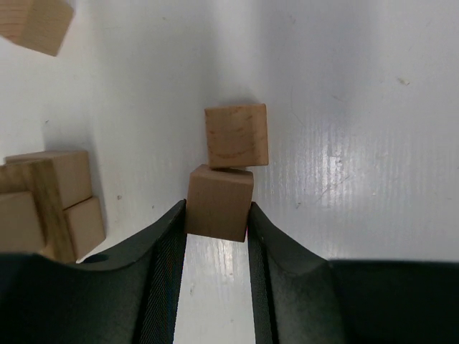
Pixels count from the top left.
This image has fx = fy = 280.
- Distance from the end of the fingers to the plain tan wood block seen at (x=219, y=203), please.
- 1.3 cm
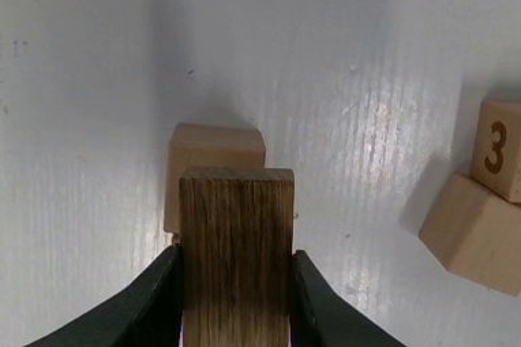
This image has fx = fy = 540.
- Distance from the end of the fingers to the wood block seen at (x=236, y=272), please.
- 0.8 cm
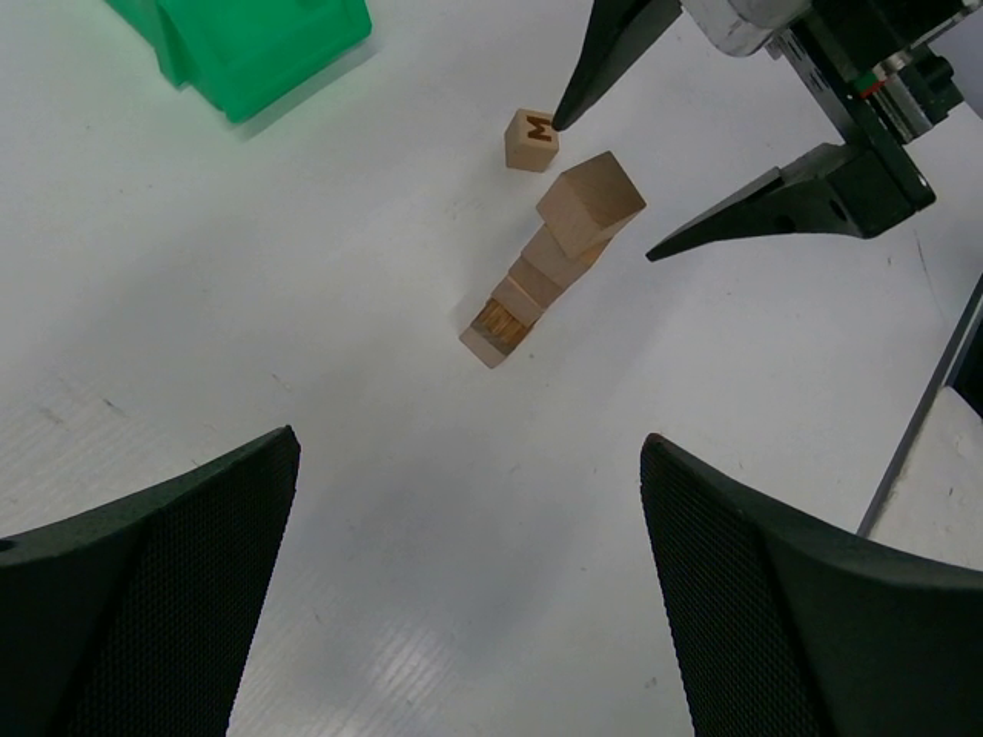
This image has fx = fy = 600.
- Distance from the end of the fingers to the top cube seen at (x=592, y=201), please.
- 14.3 cm
